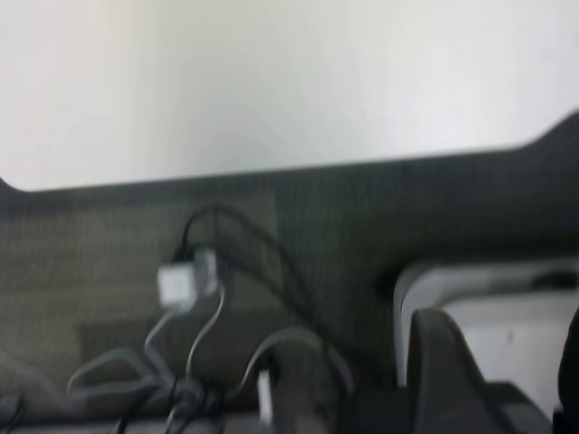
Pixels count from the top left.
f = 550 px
Operator: Find which of the surface at 470,94 and the small grey box at 186,281 lies farther from the camera.
Robot: The small grey box at 186,281 is further.
Operator: Give me the direct distance from the small grey box at 186,281 to the surface at 341,279. (in m)
Robot: Looks like 0.37 meters.
Operator: Give me the depth of the surface at 298,272. (in m)
Robot: Roughly 1.37 meters.
